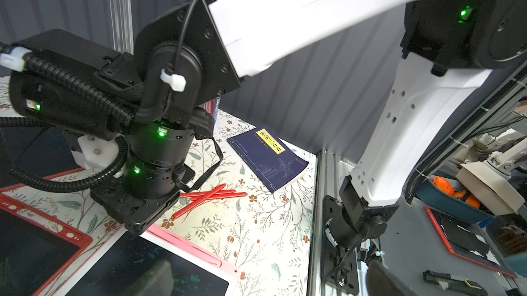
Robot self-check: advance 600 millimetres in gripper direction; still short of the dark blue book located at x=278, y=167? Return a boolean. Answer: False
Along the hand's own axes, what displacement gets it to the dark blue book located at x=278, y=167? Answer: 28 millimetres right / 156 millimetres down / 368 millimetres forward
